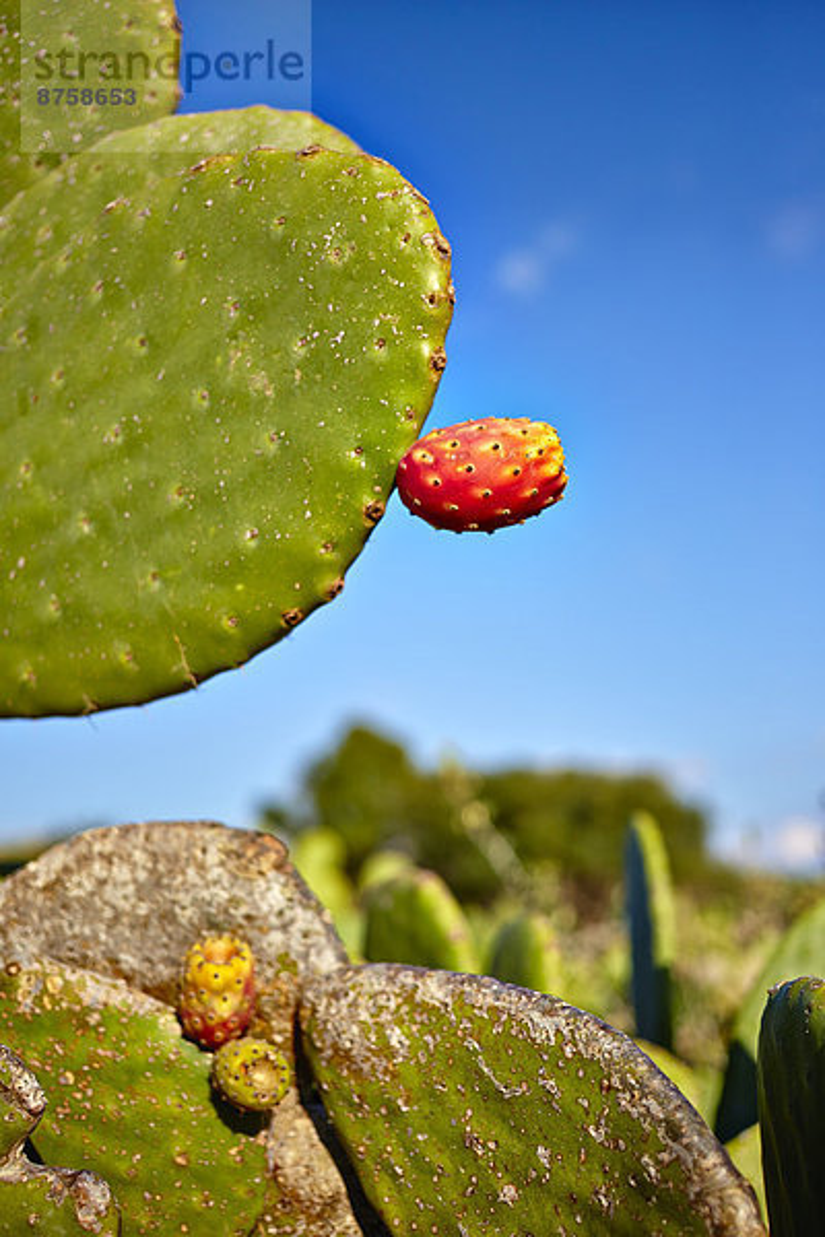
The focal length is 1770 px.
sensor-to-red prickly pear fruit at (483, 473) distance (cm) = 77
measured depth of pixel (79, 1019) (cm) = 78
pixel (5, 172) distance to camera (cm) = 96
real distance pixel (277, 363) to the red prickly pear fruit at (483, 473) (cm) = 12
